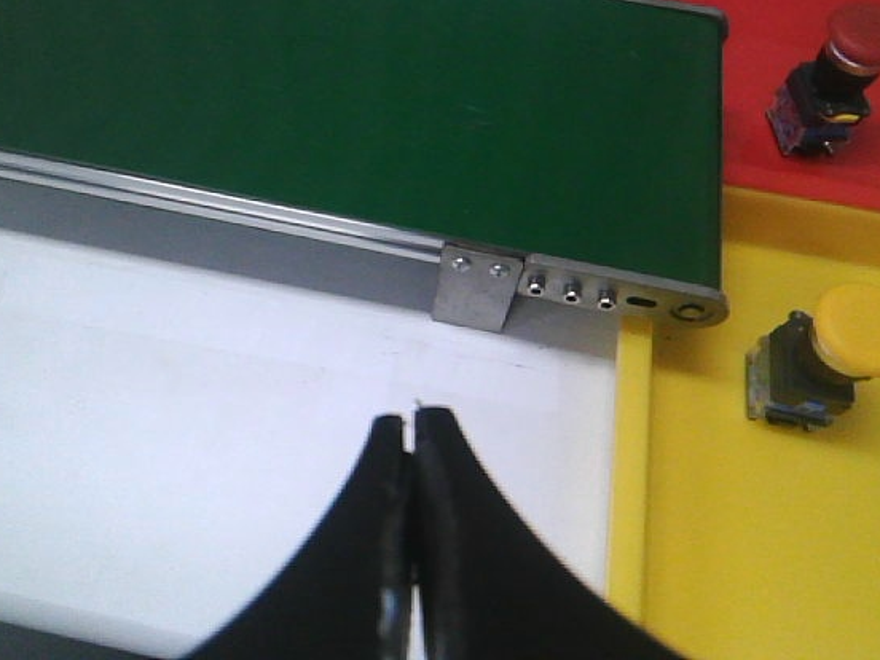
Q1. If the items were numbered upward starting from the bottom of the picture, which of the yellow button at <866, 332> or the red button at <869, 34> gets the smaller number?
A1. the yellow button

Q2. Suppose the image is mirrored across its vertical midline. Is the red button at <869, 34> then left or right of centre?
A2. left

